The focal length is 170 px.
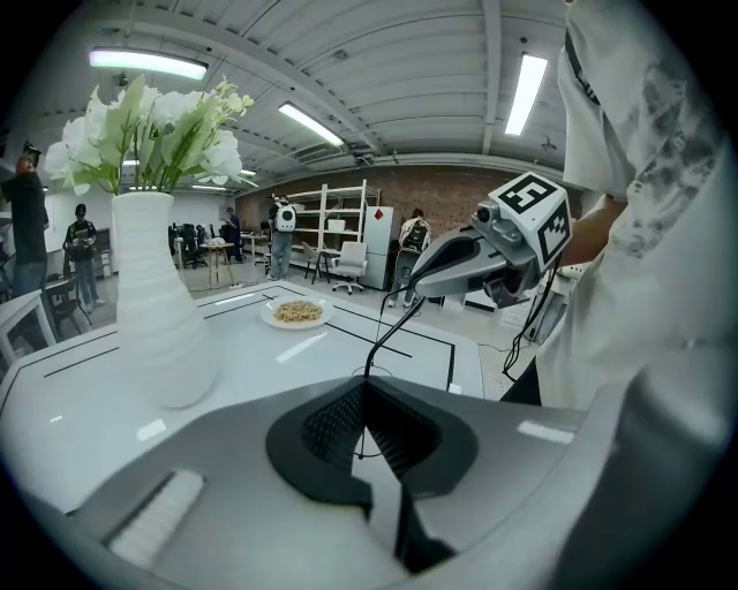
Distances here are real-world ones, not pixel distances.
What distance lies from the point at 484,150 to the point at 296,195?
4.01 metres

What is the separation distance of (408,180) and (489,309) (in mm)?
2937

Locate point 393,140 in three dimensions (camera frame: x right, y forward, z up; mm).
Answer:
(599, 2670, 2889)

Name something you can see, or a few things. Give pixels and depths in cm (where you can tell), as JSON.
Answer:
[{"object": "plate", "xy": [299, 310], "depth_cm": 33.6}, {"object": "white vase", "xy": [156, 310]}]

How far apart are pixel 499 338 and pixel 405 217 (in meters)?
2.76

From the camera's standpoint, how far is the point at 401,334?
1.069 feet

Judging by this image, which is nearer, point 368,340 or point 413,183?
point 368,340

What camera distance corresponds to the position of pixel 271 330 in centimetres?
28.7

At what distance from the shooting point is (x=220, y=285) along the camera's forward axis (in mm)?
2596

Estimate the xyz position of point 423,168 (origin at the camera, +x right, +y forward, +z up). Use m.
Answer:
(1.225, 2.942, 2.443)

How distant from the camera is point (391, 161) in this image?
3.00 m

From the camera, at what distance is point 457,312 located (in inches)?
100.66

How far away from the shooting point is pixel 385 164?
3097 mm

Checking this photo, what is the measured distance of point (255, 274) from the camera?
3.43 meters

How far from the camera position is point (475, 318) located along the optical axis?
7.764ft

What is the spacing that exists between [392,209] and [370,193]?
863 millimetres

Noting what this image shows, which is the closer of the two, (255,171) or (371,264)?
(371,264)

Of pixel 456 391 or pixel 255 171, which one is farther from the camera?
pixel 255 171
